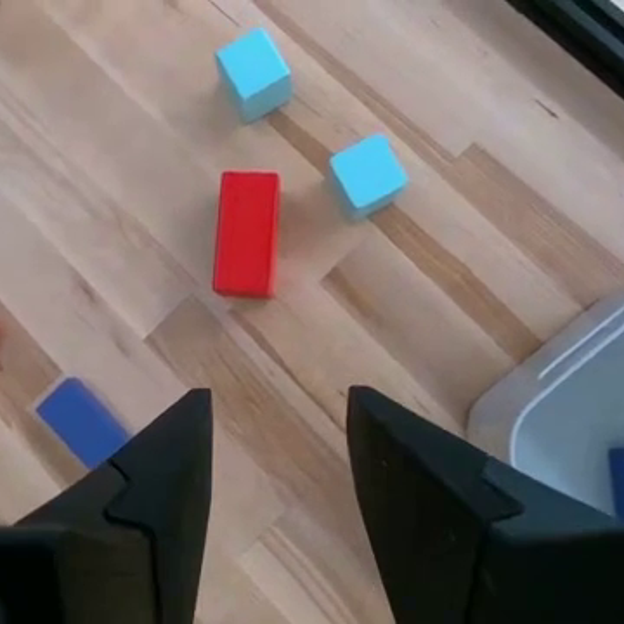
**Does the purple-blue block at [73, 409] appear on the left or right relative to the tool tip?
A: right
B: left**
B

**gripper axis vs the small teal block at [253, 71]: inside 3 centimeters?
A: Yes
B: No**
B

**How far does the hand have to reach forward to get level with the small teal block at [253, 71]?
A: 10.4 centimeters
B: 95.2 centimeters
C: 45.5 centimeters
D: 21.7 centimeters**
D

**up or down in the cam view to aim at the purple-blue block at [73, 409]
A: up
B: down**
B

